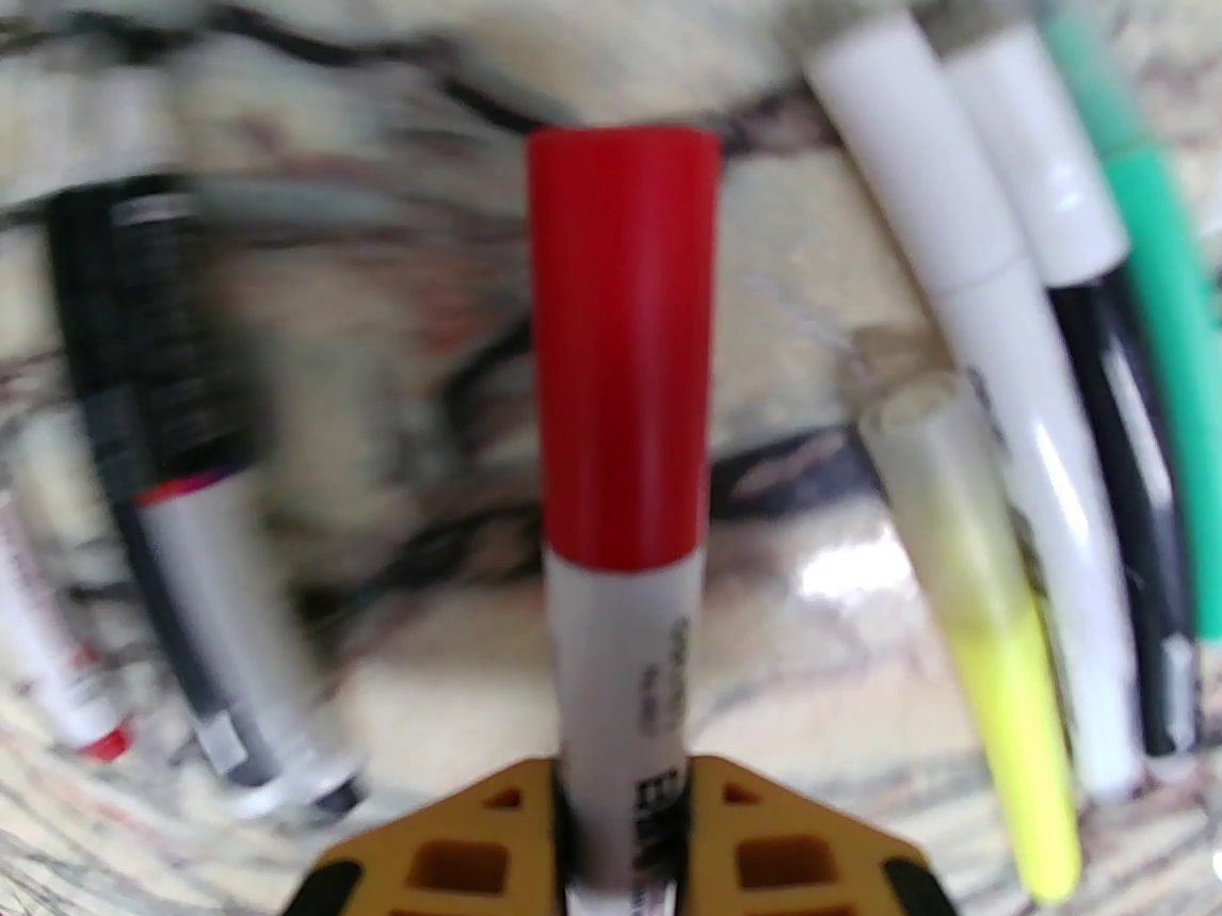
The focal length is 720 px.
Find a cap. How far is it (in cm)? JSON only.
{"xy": [623, 202], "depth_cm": 5.2}
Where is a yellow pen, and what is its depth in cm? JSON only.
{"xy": [926, 436], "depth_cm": 8.3}
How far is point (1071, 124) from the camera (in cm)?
6.8
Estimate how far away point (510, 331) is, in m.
0.091
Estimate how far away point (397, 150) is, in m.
0.083
